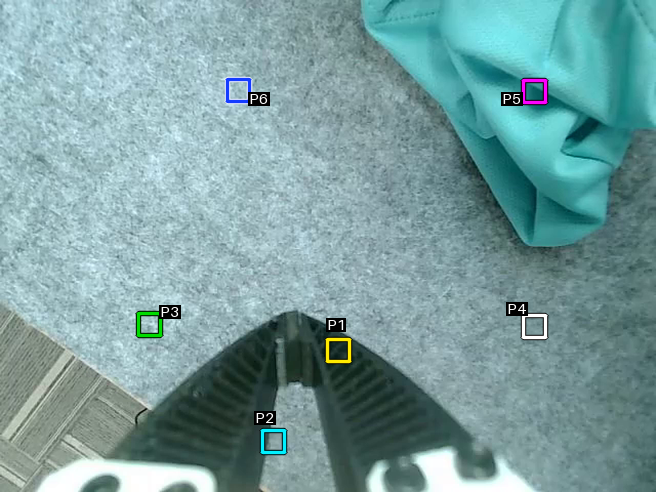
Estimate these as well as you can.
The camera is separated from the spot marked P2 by two hundred forty-eight millimetres.
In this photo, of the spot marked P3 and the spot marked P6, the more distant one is the spot marked P3.
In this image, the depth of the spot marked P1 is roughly one hundred fifteen millimetres.
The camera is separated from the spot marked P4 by two hundred twenty-two millimetres.
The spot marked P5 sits one hundred sixty-five millimetres from the camera.
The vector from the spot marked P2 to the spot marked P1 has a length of one hundred fifty-seven millimetres.
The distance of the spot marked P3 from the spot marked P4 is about one hundred eighty-nine millimetres.
